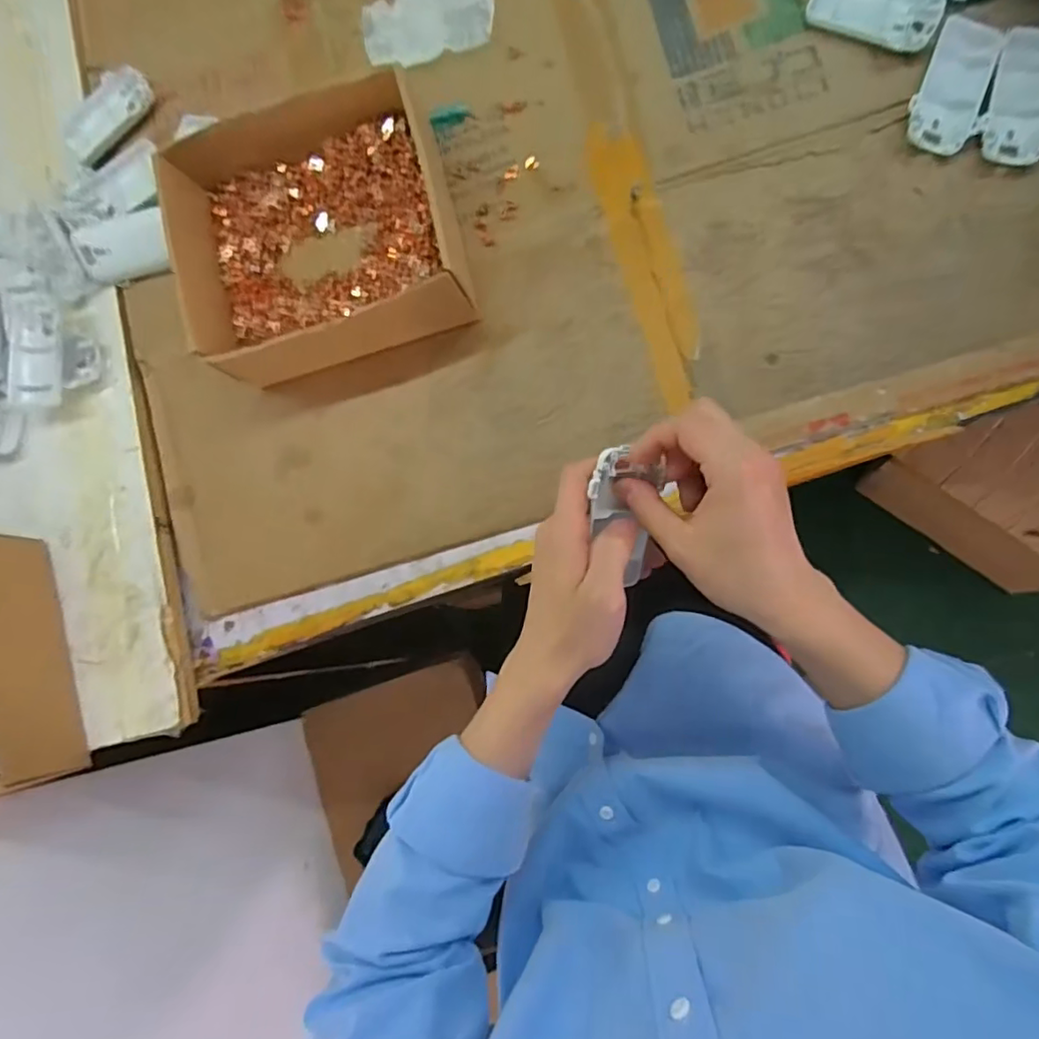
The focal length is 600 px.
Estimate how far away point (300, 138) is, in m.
0.450
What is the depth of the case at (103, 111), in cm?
55.3
